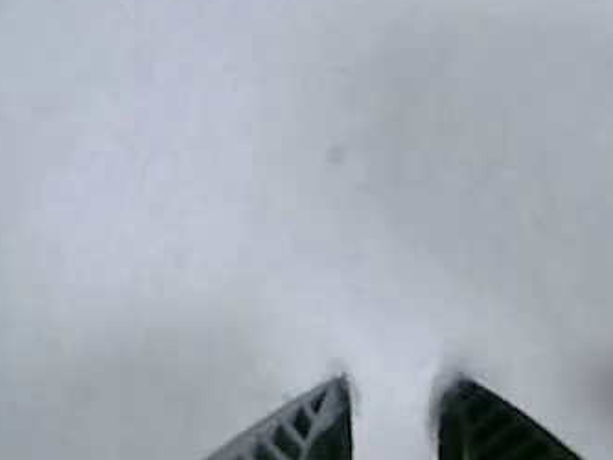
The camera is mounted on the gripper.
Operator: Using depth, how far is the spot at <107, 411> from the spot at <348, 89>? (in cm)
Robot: 10.4 centimetres
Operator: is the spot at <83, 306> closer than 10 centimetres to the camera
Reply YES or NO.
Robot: NO
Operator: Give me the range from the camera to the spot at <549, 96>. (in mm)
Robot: 226 millimetres
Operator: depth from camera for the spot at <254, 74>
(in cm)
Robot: 23.3 centimetres
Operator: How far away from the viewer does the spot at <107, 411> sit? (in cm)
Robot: 20.2 centimetres
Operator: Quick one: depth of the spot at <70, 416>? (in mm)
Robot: 202 millimetres
